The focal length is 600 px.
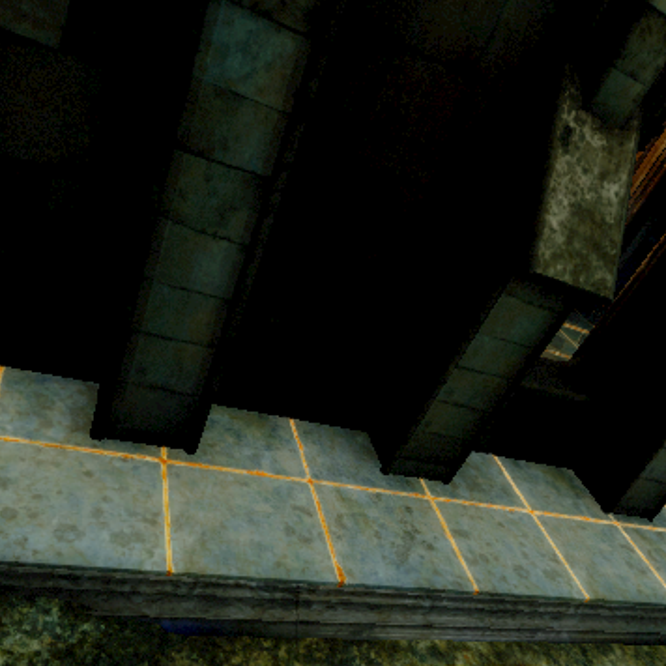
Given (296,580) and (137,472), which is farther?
(137,472)

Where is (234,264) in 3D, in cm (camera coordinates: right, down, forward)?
(-61, -38, 372)

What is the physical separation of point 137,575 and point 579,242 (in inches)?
136

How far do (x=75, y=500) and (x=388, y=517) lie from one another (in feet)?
7.43

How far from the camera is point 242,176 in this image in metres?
3.53

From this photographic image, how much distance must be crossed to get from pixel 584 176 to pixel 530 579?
293cm

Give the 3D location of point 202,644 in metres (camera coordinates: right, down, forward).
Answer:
(-0.76, 1.82, 3.21)

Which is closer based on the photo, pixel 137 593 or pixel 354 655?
pixel 137 593

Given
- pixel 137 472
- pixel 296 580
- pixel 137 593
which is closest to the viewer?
pixel 137 593

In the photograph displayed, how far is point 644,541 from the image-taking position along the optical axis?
226 inches

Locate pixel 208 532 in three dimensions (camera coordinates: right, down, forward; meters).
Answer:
(-0.79, 1.27, 3.59)

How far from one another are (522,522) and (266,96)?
13.0ft

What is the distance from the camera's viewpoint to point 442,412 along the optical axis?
4725 mm

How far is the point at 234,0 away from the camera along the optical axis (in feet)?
10.5

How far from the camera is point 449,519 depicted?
475cm

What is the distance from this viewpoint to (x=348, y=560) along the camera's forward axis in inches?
153

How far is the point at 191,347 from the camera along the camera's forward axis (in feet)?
12.7

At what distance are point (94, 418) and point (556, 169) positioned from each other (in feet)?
11.1

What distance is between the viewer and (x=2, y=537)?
298 centimetres

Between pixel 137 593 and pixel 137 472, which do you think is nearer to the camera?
pixel 137 593

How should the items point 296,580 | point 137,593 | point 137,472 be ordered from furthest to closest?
point 137,472, point 296,580, point 137,593

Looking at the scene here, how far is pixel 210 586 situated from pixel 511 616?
239 cm

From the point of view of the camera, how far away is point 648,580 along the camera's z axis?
5158mm
